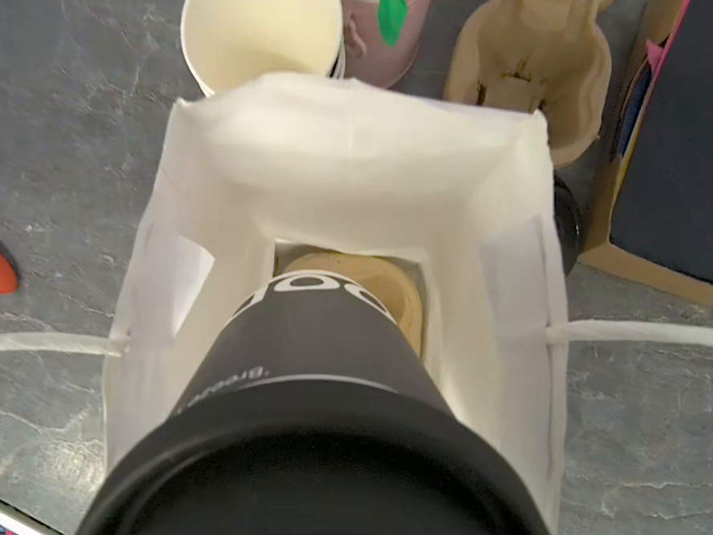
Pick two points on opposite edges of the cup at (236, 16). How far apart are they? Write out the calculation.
Real span ≈ 8.7 cm
Opposite edges: (180, 25), (339, 1)
Apparent span = √((339 - 180)² + (25 - 1)²) = 161 px
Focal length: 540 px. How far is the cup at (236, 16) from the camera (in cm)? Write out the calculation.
Distance = focal length · real span / apparent span = 540 · 8.7 / 161 = 29.2 cm
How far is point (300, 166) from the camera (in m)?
0.20
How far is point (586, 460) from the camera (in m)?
0.42
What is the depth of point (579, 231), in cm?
39.6
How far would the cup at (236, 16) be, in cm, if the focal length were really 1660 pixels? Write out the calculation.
Distance = focal length · real span / apparent span = 1660 · 8.7 / 161 = 89.7 cm
